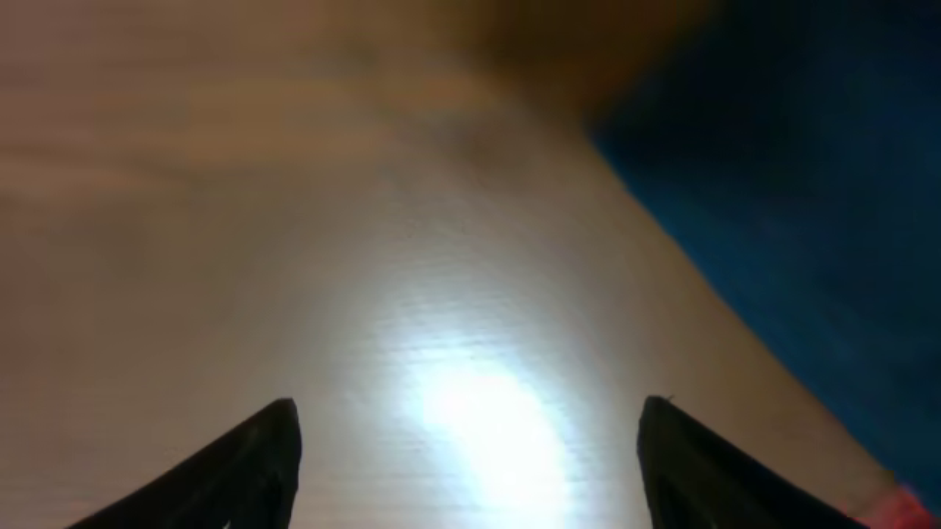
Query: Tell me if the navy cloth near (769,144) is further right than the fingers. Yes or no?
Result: yes
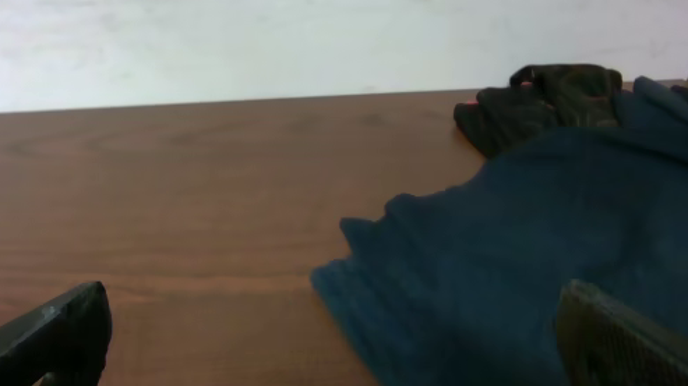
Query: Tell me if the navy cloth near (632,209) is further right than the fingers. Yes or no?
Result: yes
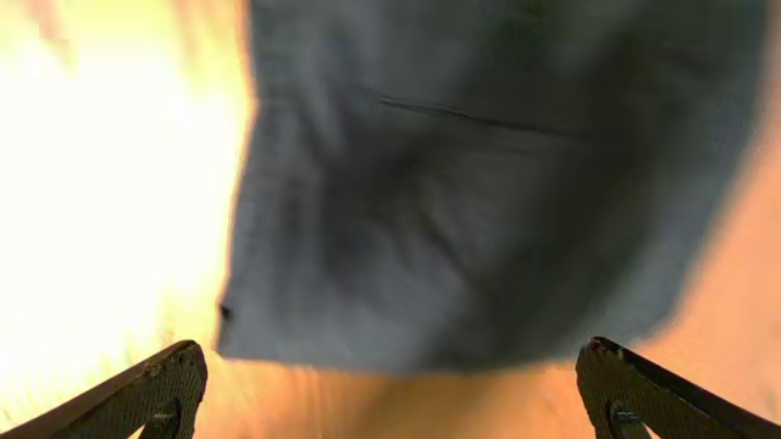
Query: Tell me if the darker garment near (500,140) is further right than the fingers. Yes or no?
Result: yes
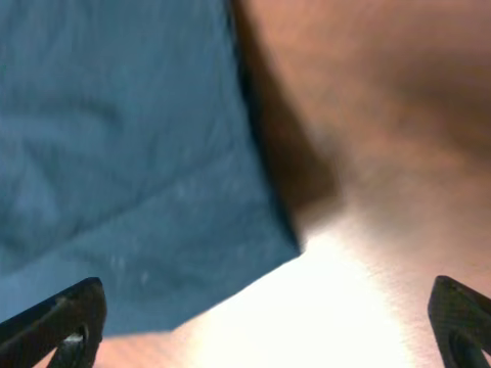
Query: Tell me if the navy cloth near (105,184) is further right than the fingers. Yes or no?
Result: no
